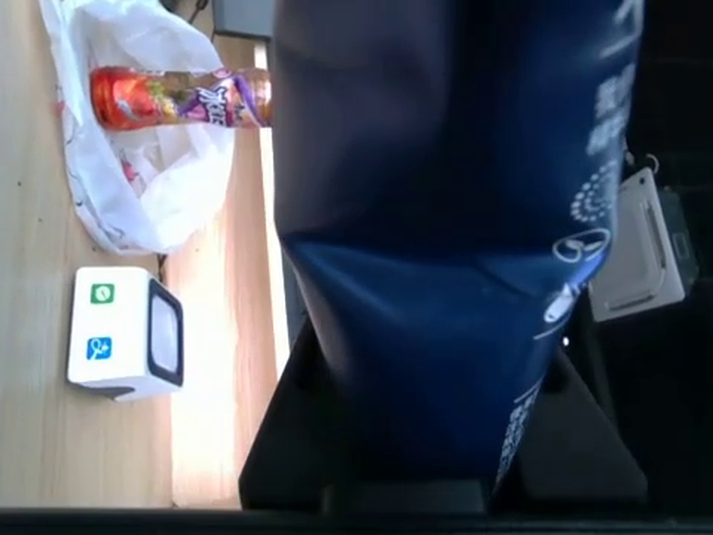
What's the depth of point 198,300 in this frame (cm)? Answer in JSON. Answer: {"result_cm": 79.1}
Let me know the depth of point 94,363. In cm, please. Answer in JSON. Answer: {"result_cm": 40.3}
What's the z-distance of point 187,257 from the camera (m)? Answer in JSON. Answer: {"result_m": 0.805}
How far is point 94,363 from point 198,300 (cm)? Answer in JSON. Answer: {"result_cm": 39.0}
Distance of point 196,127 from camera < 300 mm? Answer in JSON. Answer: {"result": false}
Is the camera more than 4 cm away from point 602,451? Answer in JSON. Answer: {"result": true}
